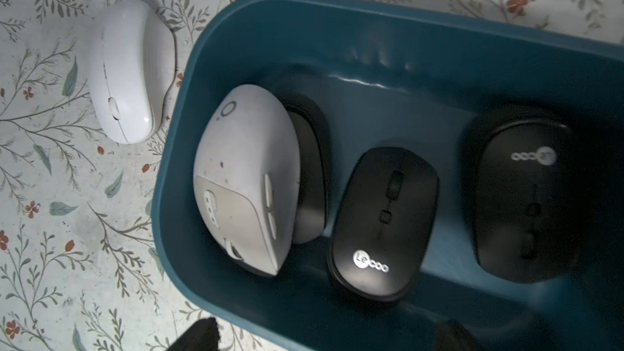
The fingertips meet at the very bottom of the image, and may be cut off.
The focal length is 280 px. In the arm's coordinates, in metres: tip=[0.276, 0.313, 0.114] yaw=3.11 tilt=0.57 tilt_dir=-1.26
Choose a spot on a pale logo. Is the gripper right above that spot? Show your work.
Pale logo: at (362, 260)
Going straight down, the gripper lands at: (356, 276)
Error right in the image ≈ 0.003 m
Error up in the image ≈ 0.008 m
Image right, in the arm's axes = (cos(yaw), sin(yaw)) = (cos(3.11), sin(3.11)) = (-1.000, 0.032)
Image up, in the arm's axes = (-sin(yaw), cos(yaw)) = (-0.032, -1.000)
Move = error right × image right + error up × image up = 0.003 × (-1.000, 0.032) + 0.008 × (-0.032, -1.000) = (-0.003, -0.008) m
Goal = tip + move = (0.276, 0.313) + (-0.003, -0.008) = (0.273, 0.305) m
Distance to move = √((-0.003)² + (-0.008)²) = 0.009 m
Lined up (within 0.02 m)? 0.009 < 0.02, so yes
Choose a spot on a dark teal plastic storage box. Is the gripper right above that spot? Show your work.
Dark teal plastic storage box: at (373, 11)
Going straight down, the gripper lands at: (356, 276)
Error right in the image ≈ 0.012 m
Error up in the image ≈ 0.125 m
Image right, in the arm's axes = (cos(yaw), sin(yaw)) = (cos(3.11), sin(3.11)) = (-1.000, 0.032)
Image up, in the arm's axes = (-sin(yaw), cos(yaw)) = (-0.032, -1.000)
Move = error right × image right + error up × image up = 0.012 × (-1.000, 0.032) + 0.125 × (-0.032, -1.000) = (-0.016, -0.125) m
Goal = tip + move = (0.276, 0.313) + (-0.016, -0.125) = (0.260, 0.188) m
Distance to move = √((-0.016)² + (-0.125)²) = 0.126 m
Lined up (within 0.02 m)? 0.126 ≥ 0.02, so no
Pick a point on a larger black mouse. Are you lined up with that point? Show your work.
Larger black mouse: at (526, 194)
Going straight down, the gripper lands at: (356, 276)
Error right in the image ≈ 0.090 m
Error up in the image ≈ 0.045 m
Image right, in the arm's axes = (cos(yaw), sin(yaw)) = (cos(3.11), sin(3.11)) = (-1.000, 0.032)
Image up, in the arm's axes = (-sin(yaw), cos(yaw)) = (-0.032, -1.000)
Move = error right × image right + error up × image up = 0.090 × (-1.000, 0.032) + 0.045 × (-0.032, -1.000) = (-0.091, -0.042) m
Goal = tip + move = (0.276, 0.313) + (-0.091, -0.042) = (0.185, 0.271) m
Distance to move = √((-0.091)² + (-0.042)²) = 0.100 m
Lined up (within 0.02 m)? 0.100 ≥ 0.02, so no
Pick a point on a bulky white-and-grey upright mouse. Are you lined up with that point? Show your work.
Bulky white-and-grey upright mouse: at (244, 181)
Going straight down, the gripper lands at: (356, 276)
Error right in the image ≈ -0.051 m
Error up in the image ≈ 0.049 m
Image right, in the arm's axes = (cos(yaw), sin(yaw)) = (cos(3.11), sin(3.11)) = (-1.000, 0.032)
Image up, in the arm's axes = (-sin(yaw), cos(yaw)) = (-0.032, -1.000)
Move = error right × image right + error up × image up = -0.051 × (-1.000, 0.032) + 0.049 × (-0.032, -1.000) = (0.049, -0.051) m
Goal = tip + move = (0.276, 0.313) + (0.049, -0.051) = (0.325, 0.262) m
Distance to move = √(0.049² + (-0.051)²) = 0.071 m
Lined up (within 0.02 m)? 0.071 ≥ 0.02, so no
